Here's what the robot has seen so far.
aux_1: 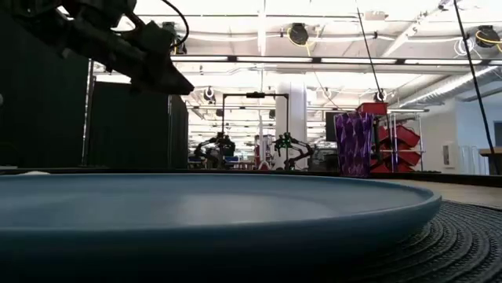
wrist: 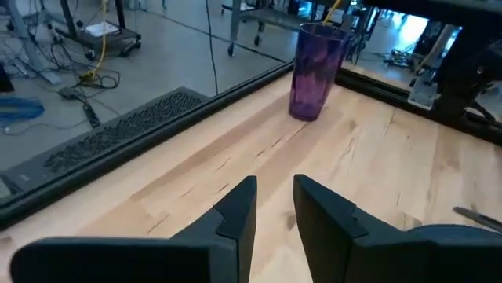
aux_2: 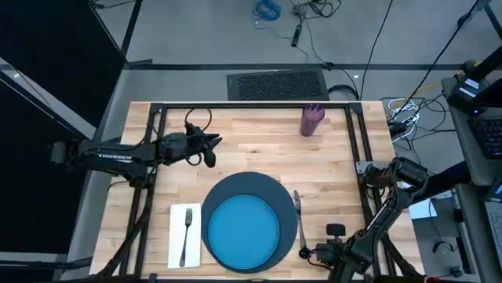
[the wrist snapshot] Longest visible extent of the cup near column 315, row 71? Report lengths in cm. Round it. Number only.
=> 17
